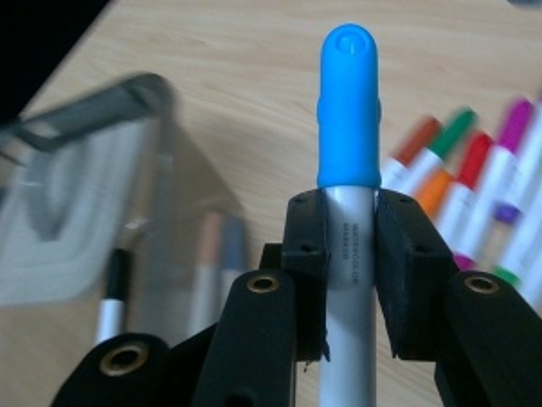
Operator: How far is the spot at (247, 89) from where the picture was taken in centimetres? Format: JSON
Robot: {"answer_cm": 40.4}
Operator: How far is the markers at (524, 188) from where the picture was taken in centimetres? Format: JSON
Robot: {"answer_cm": 23.5}
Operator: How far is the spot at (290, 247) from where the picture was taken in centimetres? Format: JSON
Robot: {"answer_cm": 7.9}
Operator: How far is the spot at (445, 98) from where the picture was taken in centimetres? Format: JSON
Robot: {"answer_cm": 30.4}
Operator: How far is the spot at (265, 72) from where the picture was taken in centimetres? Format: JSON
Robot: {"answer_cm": 40.3}
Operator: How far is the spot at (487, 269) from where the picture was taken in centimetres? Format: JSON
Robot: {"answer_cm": 23.6}
